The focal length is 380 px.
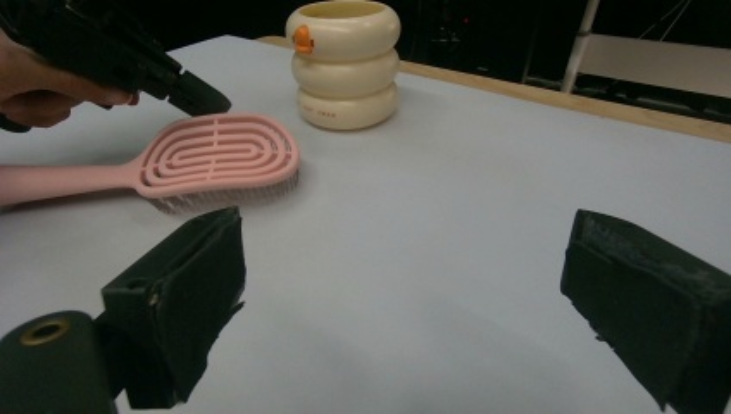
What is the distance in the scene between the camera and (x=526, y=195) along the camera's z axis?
0.272 m

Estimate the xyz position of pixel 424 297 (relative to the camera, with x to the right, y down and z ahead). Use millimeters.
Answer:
(34, 49, 205)

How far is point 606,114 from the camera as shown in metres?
0.417

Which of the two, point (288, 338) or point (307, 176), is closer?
point (288, 338)

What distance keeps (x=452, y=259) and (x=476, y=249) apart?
18 millimetres

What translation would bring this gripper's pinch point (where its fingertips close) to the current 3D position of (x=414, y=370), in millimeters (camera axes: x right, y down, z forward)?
(15, 67, 61)

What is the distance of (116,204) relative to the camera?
280mm

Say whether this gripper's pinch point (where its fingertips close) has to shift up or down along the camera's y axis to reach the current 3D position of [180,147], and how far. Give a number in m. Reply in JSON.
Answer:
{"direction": "up", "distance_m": 0.053}

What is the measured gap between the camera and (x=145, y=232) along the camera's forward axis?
10.03 inches

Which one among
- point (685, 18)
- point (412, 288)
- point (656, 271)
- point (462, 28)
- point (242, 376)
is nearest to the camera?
point (656, 271)

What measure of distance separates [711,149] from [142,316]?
0.418m

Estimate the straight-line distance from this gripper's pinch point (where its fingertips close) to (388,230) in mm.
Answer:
136

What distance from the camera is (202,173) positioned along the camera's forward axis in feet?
0.841

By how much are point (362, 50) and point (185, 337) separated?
11.33 inches

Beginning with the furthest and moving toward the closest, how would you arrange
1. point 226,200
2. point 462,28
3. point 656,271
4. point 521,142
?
point 462,28 → point 521,142 → point 226,200 → point 656,271

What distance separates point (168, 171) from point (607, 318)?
0.265m

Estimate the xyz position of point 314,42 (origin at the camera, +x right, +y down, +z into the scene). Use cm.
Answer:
(-4.0, -13.4, 30.3)

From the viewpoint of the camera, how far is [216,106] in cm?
28.6

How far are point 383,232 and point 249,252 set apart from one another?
0.285ft

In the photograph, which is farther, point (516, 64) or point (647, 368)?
point (516, 64)

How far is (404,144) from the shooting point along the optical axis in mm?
336

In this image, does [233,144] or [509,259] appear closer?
[509,259]

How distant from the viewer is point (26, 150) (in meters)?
0.348

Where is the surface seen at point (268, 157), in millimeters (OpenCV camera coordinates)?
(-68, -35, 265)

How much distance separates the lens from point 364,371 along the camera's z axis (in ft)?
0.571

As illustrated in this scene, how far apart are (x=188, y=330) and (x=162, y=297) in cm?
1.1

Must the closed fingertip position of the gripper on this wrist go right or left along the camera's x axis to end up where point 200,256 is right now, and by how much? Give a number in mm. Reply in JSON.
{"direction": "left", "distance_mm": 41}
